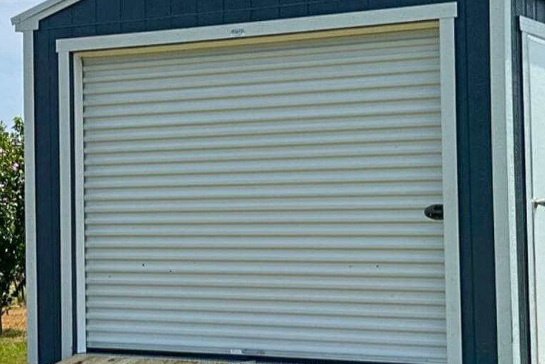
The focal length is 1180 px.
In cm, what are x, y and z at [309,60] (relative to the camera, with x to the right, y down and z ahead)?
(24, -79, 766)

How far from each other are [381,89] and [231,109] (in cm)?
112

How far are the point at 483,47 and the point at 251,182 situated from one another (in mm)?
1885

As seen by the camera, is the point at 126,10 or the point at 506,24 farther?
the point at 126,10

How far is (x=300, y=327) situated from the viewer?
7.67 meters

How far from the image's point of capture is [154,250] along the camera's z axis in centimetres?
830

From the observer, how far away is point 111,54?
841 centimetres

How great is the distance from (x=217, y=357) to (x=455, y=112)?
7.77 feet

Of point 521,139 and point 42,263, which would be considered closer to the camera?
point 521,139

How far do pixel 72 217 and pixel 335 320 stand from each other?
214 centimetres

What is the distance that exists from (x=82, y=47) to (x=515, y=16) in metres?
3.14

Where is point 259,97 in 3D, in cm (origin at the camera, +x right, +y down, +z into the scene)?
(-8, -56, 785)

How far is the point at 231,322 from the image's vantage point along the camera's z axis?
7.93m

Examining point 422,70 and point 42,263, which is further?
point 42,263

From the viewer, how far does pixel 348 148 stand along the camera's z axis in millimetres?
7540

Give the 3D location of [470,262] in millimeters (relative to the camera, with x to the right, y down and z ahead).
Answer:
(1174, 476, 6937)

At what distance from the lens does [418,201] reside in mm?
7275

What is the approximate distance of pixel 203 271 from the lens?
8068mm

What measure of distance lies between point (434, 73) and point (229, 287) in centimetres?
202

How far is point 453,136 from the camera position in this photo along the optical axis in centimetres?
700

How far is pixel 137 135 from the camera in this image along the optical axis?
27.4 ft
